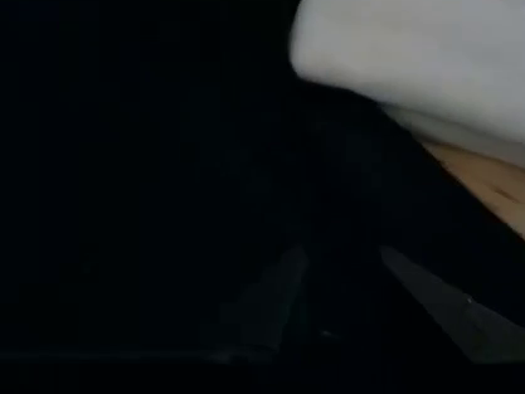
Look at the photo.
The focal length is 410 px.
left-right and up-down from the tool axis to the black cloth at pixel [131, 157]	9 cm to the left, 0 cm up
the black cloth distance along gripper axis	9 cm
